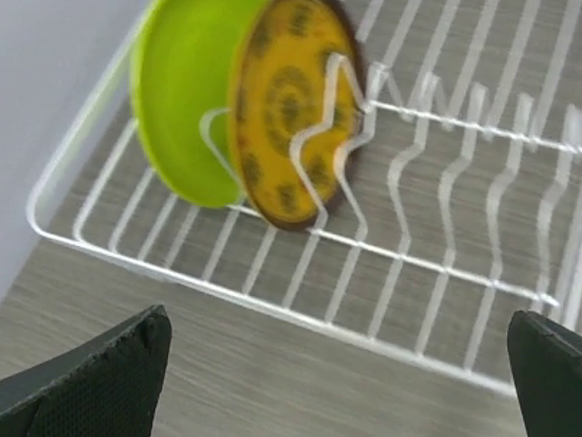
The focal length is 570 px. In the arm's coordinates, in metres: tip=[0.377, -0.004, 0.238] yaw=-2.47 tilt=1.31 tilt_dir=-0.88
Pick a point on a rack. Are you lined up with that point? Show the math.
Rack: pixel (518, 51)
Where the gripper would land, going straight down: (381, 430)
Offset right in the picture ≈ 0.115 m
Offset up in the picture ≈ 0.281 m
Picture right, in the arm's axes = (cos(yaw), sin(yaw)) = (cos(-2.47), sin(-2.47)) = (-0.783, -0.622)
Picture up, in the arm's axes = (-sin(yaw), cos(yaw)) = (0.622, -0.783)
Move = offset right × picture right + offset up × picture up = 0.115 × (-0.783, -0.622) + 0.281 × (0.622, -0.783) = (0.085, -0.292) m
New position = tip + move = (0.377, -0.004) + (0.085, -0.292) = (0.462, -0.296) m
Distance to move = √(0.085² + (-0.292)²) = 0.304 m
Lined up (within 0.02 m)? 0.304 ≥ 0.02, so no
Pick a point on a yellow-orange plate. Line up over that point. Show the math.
Yellow-orange plate: pixel (303, 28)
Where the gripper would land, going straight down: (381, 430)
Offset right in the picture ≈ -0.037 m
Offset up in the picture ≈ 0.221 m
Picture right, in the arm's axes = (cos(yaw), sin(yaw)) = (cos(-2.47), sin(-2.47)) = (-0.783, -0.622)
Picture up, in the arm's axes = (-sin(yaw), cos(yaw)) = (0.622, -0.783)
Move = offset right × picture right + offset up × picture up = -0.037 × (-0.783, -0.622) + 0.221 × (0.622, -0.783) = (0.166, -0.150) m
New position = tip + move = (0.377, -0.004) + (0.166, -0.150) = (0.543, -0.154) m
Distance to move = √(0.166² + (-0.150)²) = 0.224 m
Lined up to begin with (within 0.02 m)? 0.224 ≥ 0.02, so no
